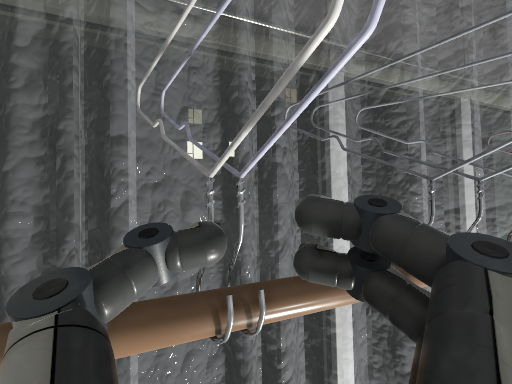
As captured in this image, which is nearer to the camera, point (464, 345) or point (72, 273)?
point (464, 345)

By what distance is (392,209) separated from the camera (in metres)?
0.090

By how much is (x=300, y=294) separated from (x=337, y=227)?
0.094 metres

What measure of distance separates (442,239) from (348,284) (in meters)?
0.041

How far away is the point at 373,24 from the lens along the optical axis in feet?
0.301

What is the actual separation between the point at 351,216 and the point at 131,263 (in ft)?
0.254

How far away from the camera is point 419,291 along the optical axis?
0.278 ft

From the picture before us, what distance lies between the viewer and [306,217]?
0.099 meters

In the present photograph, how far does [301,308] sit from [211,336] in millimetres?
59

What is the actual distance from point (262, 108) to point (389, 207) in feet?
0.216

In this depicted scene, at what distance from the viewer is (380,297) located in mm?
91

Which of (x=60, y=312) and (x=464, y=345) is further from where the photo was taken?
(x=60, y=312)

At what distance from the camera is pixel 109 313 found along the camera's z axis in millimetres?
81

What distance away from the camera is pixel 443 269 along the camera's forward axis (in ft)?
0.216

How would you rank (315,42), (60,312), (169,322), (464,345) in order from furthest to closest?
(169,322)
(315,42)
(60,312)
(464,345)

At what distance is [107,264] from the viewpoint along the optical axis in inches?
3.34

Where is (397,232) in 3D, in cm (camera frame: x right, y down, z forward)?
(4.4, 1.2, 8.1)

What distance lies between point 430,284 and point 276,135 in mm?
92

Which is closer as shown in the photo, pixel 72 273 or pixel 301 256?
pixel 72 273

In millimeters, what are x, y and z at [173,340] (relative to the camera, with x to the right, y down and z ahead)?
(-44, 79, 140)

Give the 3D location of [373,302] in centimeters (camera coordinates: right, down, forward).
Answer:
(4.2, 3.9, 9.4)

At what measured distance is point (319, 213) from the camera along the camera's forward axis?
3.82 inches

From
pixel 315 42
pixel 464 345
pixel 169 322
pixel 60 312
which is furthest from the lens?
pixel 169 322
